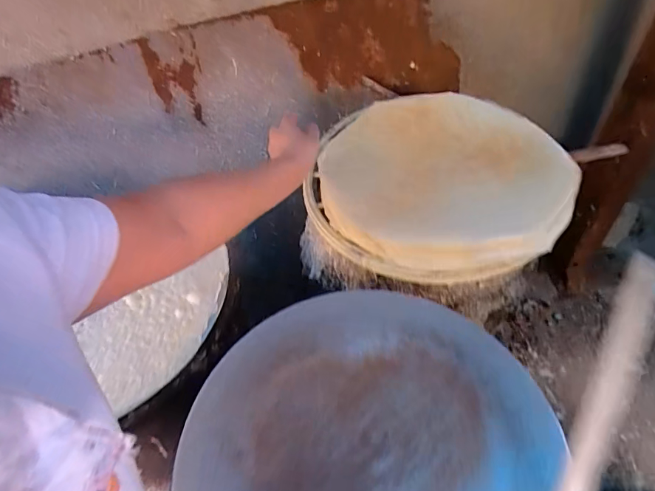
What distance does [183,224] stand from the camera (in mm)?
406

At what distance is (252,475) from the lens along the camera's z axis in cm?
39.1

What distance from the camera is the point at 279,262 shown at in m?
1.210

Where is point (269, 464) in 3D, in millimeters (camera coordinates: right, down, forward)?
(-55, 208, 397)

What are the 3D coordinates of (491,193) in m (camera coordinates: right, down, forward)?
(0.253, -0.080, 0.646)

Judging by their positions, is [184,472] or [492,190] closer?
[184,472]

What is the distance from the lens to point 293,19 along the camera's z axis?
2.666ft

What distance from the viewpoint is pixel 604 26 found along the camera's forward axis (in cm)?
115.1

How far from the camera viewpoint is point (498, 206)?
2.090 ft

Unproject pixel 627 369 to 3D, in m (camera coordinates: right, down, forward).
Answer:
(0.188, 0.078, 0.263)

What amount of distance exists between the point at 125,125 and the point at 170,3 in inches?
10.48

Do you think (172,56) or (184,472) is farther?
(172,56)

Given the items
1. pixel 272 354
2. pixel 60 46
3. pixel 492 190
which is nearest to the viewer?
pixel 272 354

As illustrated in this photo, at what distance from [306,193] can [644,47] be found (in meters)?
0.877

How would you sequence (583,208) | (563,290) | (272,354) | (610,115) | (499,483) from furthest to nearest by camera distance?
(563,290) → (583,208) → (610,115) → (272,354) → (499,483)

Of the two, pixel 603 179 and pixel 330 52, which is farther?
pixel 603 179

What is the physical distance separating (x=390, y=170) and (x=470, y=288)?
0.722ft

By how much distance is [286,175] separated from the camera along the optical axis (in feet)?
1.787

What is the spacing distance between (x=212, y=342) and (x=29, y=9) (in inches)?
28.29

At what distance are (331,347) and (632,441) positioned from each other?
43.82 inches

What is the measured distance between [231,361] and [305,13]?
2.190ft

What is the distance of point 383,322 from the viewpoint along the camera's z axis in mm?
500

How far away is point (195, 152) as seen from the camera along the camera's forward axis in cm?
96.3
